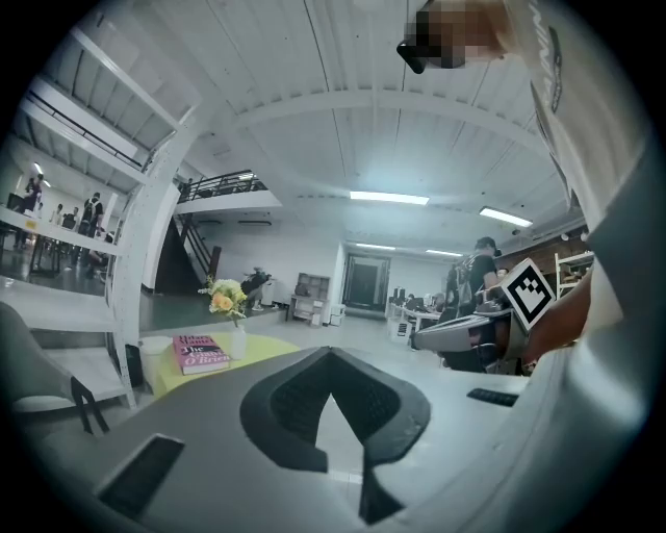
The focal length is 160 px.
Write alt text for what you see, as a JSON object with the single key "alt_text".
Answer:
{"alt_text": "Fisheye view past dark gripper fingers into a large white indoor space, with a book and flowers on a table to the left and people in the background."}
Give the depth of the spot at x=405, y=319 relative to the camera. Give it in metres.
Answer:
It's about 4.09 m away.
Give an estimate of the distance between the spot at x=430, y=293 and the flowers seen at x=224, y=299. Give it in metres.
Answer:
It's about 7.09 m.
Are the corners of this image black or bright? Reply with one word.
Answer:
Black
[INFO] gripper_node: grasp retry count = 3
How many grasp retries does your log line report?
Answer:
The log line reports 3 grasp retries.
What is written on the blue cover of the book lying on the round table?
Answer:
The book's cover is pink rather than blue, and it reads "Hilary Mantel" and "The Giant, O'Brien".
